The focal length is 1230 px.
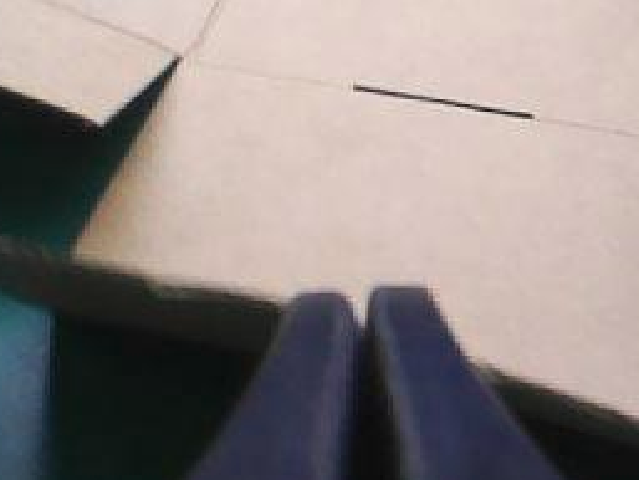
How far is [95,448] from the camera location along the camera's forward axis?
1.047 ft

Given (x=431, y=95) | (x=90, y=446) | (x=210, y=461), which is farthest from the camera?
(x=431, y=95)

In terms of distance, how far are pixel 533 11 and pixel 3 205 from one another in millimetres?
187

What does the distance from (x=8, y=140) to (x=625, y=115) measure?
7.72 inches

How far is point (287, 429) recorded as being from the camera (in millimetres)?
92

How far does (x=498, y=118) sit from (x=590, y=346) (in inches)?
3.48

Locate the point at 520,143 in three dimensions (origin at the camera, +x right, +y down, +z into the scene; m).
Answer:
(0.063, -0.030, 0.382)

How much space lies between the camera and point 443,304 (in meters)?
0.343

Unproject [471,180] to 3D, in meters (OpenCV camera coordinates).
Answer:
(0.046, -0.018, 0.372)

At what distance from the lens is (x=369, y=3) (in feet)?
1.389

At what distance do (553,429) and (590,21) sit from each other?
0.159m

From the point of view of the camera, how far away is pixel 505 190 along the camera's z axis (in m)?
0.369

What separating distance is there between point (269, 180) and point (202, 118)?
3.5 cm

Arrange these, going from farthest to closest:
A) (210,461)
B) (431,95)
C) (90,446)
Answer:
(431,95)
(90,446)
(210,461)

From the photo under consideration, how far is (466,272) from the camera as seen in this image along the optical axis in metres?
0.350

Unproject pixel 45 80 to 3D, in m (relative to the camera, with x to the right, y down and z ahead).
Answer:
(-0.081, -0.047, 0.366)

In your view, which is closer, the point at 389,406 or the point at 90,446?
the point at 389,406

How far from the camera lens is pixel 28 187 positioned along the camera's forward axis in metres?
0.379

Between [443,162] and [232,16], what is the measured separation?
0.097 m

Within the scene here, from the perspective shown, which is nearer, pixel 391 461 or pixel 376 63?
pixel 391 461

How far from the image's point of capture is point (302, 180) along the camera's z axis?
14.73 inches

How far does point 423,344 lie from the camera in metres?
0.105
